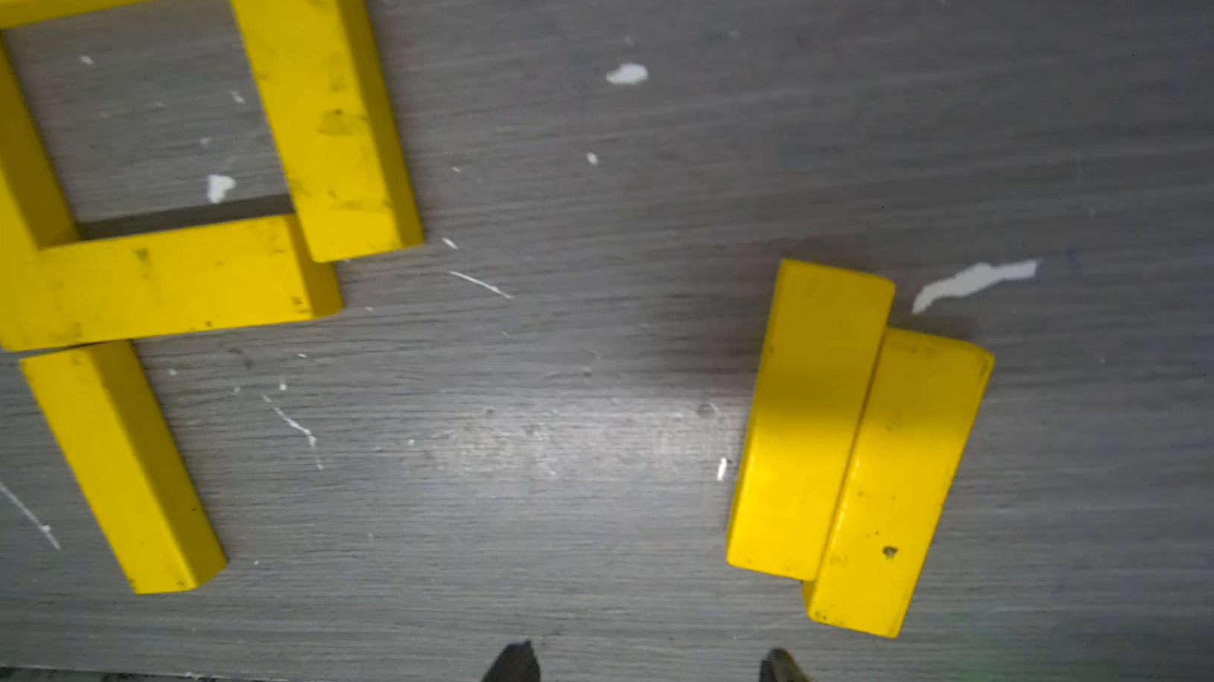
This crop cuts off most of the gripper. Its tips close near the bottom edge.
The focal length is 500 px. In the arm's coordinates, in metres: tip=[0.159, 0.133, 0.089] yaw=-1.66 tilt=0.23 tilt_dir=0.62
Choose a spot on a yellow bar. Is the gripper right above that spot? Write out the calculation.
Yellow bar: pixel (929, 381)
Going straight down, the gripper lands at: (706, 469)
Gap right in the image ≈ 0.063 m
Gap up in the image ≈ 0.037 m
Image right, in the arm's axes = (cos(yaw), sin(yaw)) = (cos(-1.66), sin(-1.66)) = (-0.089, -0.996)
Image up, in the arm's axes = (-sin(yaw), cos(yaw)) = (0.996, -0.089)
Move = gap right × image right + gap up × image up = 0.063 × (-0.089, -0.996) + 0.037 × (0.996, -0.089) = (0.031, -0.066) m
New position = tip + move = (0.159, 0.133) + (0.031, -0.066) = (0.190, 0.067) m
Distance to move = √(0.031² + (-0.066)²) = 0.073 m
Lined up (within 0.02 m)? 0.073 ≥ 0.02, so no
